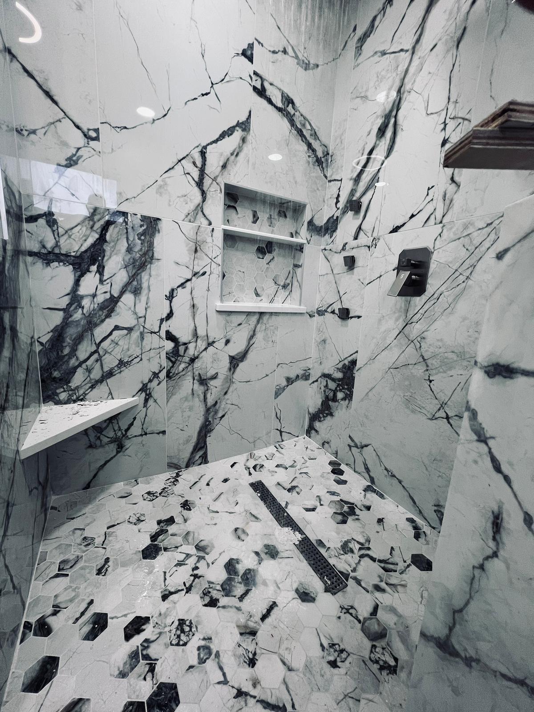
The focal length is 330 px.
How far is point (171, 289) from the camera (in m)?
1.310
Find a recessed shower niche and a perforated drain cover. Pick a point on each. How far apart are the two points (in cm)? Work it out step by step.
Recessed shower niche: pixel (262, 251), depth ≈ 158.1 cm
Perforated drain cover: pixel (305, 541), depth ≈ 111.1 cm
Offset across the image ≈ 113.3 cm
Depth offset = 158.1 − 111.1 = 47.0 cm
Distance = √(offset across the image² + depth offset²) = √(113.3² + 47.0²) = 122.7 cm
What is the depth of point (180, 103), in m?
1.209
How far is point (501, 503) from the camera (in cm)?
53.2
